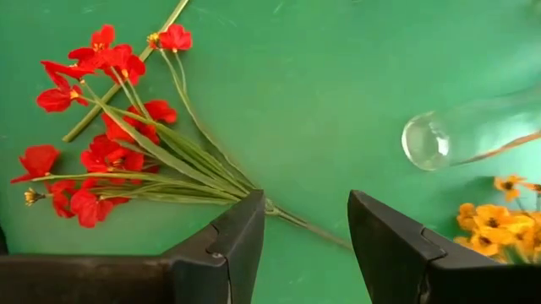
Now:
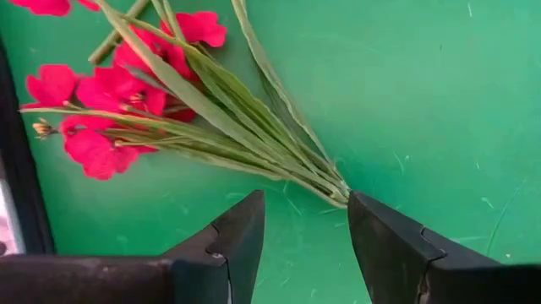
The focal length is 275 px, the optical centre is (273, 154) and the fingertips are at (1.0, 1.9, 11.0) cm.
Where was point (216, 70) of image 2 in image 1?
[178, 138]
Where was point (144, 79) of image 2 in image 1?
[130, 147]
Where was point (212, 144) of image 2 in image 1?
[180, 185]
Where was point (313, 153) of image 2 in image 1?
[246, 183]
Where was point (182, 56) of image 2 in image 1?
[152, 129]
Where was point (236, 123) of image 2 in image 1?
[194, 170]
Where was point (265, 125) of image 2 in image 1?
[212, 168]
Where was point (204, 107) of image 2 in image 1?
[173, 161]
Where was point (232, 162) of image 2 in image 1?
[192, 199]
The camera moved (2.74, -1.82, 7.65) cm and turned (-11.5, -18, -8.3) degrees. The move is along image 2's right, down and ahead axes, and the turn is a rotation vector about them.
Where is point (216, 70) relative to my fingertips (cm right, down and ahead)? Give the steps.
Same point in image 1: (178, 138)
Lens distortion: small
Corrected for the turn = (178, 138) rotated by (11.5, 18, 8.3) degrees = (273, 76)
Shift in x = 273 - 216 = 57 px
Pixels from centre = 273 - 273 = 0 px
Depth = (focal length * move right - pixels from centre * move ahead) / shift = (275 * 2.74 - 0 * 7.65) / 57 = (753.5 - 0) / 57 = 753.5 / 57 = 13.2 cm
Right of the camera = (x - centre x) * depth / focal length = (216 - 273) * 13.2 / 275 = -2.7 cm
Down from the camera = (y - centre y) * depth / focal length = (70 - 154) * 13.2 / 275 = -4.0 cm
Offset = (right, down, depth) - fingertips = (-2.7, -4.0, 13.2) - (1.0, 1.9, 11.0) = (-3.7, -5.9, 2.2) cm
Would the fingertips close on that exact spot? no
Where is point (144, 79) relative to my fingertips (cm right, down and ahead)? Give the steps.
Same point in image 1: (130, 147)
Lens distortion: small
Corrected for the turn = (130, 147) rotated by (11.5, 18, 8.3) degrees = (231, 81)
Shift in x = 231 - 144 = 87 px
Pixels from centre = 231 - 273 = -42 px
Depth = (focal length * move right - pixels from centre * move ahead) / shift = (275 * 2.74 - (-42) * 7.65) / 87 = (753.5 - (-321.3)) / 87 = 1074.8 / 87 = 12.4 cm
Right of the camera = (x - centre x) * depth / focal length = (144 - 273) * 12.4 / 275 = -5.8 cm
Down from the camera = (y - centre y) * depth / focal length = (79 - 154) * 12.4 / 275 = -3.4 cm
Offset = (right, down, depth) - fingertips = (-5.8, -3.4, 12.4) - (1.0, 1.9, 11.0) = (-6.8, -5.3, 1.4) cm
Would the fingertips close on that exact spot? no
